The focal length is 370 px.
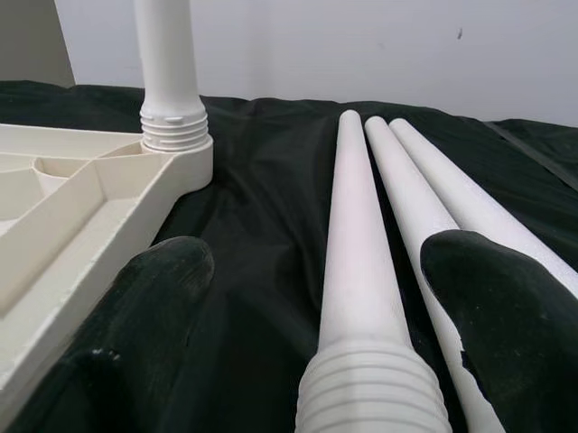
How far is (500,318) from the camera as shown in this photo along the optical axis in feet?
0.232

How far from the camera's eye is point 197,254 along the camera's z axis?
9.1 centimetres

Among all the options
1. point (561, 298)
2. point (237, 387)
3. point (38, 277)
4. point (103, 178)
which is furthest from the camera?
point (103, 178)

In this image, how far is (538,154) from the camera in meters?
0.472

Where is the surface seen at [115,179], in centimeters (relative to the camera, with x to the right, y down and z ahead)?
(-13.3, -2.5, 28.0)

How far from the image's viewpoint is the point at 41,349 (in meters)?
0.128

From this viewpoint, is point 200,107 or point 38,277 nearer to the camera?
point 38,277

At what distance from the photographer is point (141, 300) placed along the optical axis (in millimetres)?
66

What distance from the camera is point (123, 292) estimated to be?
0.219 feet

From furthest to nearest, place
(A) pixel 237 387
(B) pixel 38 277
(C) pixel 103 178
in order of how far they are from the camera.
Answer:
1. (C) pixel 103 178
2. (B) pixel 38 277
3. (A) pixel 237 387

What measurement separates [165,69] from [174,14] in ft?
0.125

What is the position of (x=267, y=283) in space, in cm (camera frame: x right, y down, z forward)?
(-1.1, 3.8, 19.5)

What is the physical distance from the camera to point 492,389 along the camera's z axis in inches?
2.93

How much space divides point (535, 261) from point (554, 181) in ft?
1.367

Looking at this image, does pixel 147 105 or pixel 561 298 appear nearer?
pixel 561 298

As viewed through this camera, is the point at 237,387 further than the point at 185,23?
No

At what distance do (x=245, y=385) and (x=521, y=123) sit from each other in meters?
0.552

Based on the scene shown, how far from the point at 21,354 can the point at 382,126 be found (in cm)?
38.6

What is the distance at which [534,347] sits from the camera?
6.3 cm

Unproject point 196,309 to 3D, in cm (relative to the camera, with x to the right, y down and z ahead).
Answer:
(-2.2, 2.4, 8.8)

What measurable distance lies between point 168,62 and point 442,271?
253mm

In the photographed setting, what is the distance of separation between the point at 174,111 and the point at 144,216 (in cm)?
10.2

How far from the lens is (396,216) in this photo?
0.777ft
